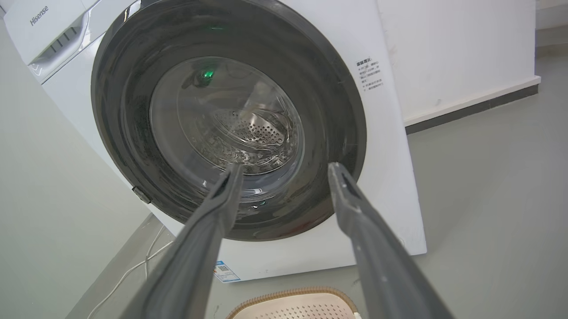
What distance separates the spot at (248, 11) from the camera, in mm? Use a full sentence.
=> From the lens, the spot at (248, 11) is about 275 millimetres away.
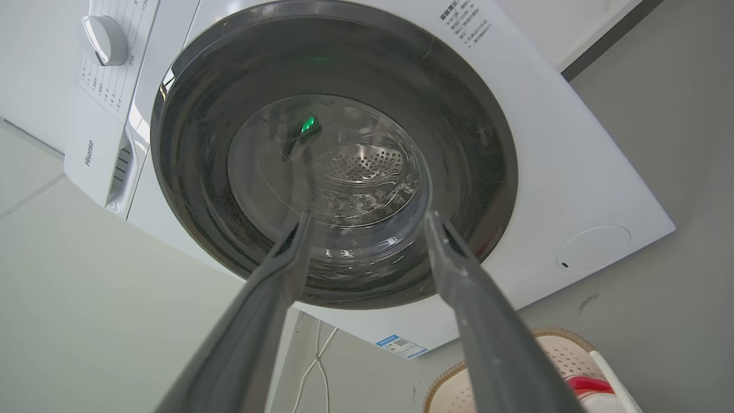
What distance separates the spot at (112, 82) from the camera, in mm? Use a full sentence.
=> From the lens, the spot at (112, 82) is about 370 millimetres away.
